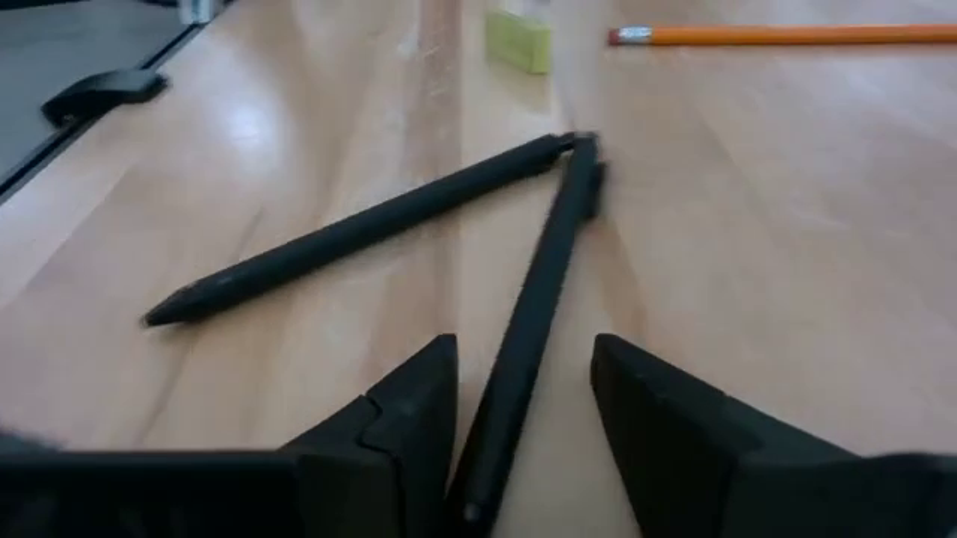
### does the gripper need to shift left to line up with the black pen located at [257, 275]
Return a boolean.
true

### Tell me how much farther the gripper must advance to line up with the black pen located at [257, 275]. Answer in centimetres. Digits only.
2.4

